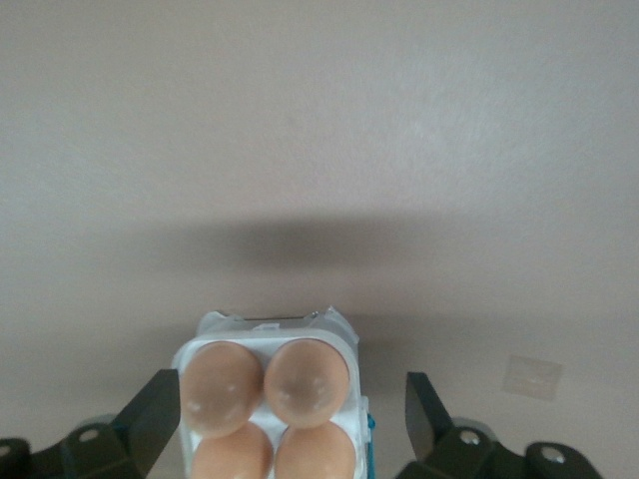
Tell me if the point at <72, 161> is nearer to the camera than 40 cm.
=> Yes.
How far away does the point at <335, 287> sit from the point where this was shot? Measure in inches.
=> 8.9 in.
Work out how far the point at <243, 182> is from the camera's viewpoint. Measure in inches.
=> 8.8 in.
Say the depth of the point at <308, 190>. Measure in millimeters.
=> 221 mm.
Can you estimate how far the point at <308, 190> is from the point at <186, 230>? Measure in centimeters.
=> 7.8 cm.
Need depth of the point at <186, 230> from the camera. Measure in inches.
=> 9.2 in.
